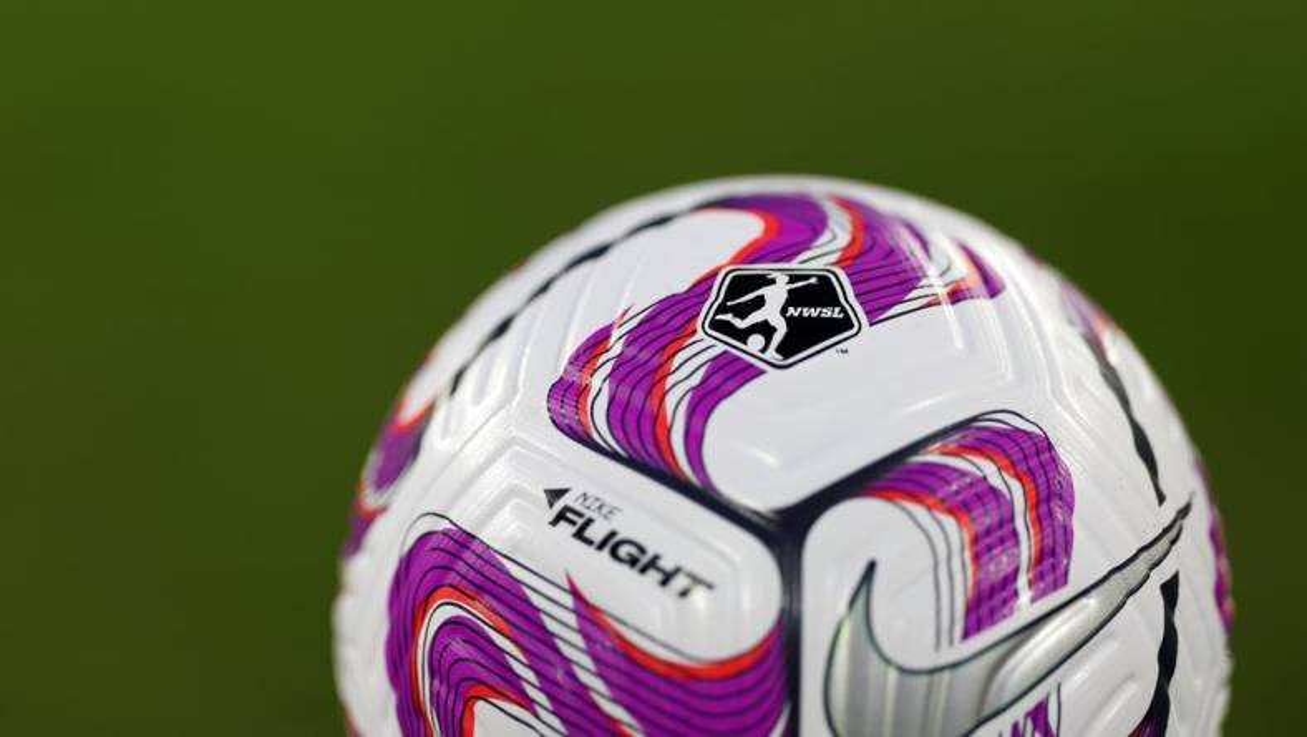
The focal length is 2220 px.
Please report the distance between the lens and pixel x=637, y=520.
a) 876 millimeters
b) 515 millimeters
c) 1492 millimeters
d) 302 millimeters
b
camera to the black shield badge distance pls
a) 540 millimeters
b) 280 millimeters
a
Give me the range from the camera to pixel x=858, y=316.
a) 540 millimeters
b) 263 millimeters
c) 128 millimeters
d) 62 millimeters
a
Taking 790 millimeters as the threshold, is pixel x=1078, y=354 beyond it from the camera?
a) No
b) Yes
a
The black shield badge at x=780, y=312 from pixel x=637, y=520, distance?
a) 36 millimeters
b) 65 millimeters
b
